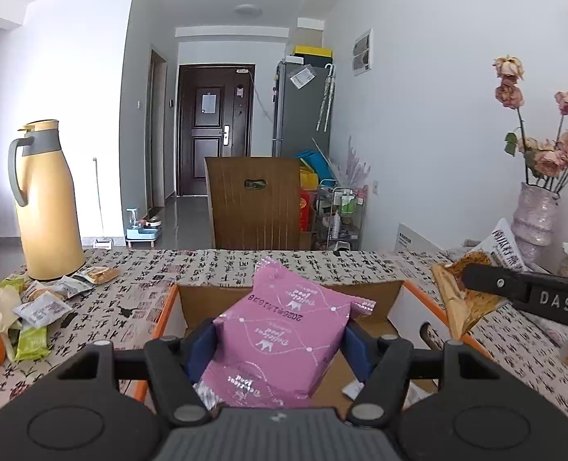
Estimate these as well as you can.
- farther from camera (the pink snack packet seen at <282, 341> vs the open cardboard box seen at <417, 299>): the open cardboard box
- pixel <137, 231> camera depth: 2598 mm
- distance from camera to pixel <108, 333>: 358 mm
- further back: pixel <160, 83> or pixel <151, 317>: pixel <160, 83>
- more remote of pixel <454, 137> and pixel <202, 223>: pixel <202, 223>
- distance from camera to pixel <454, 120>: 1126 mm
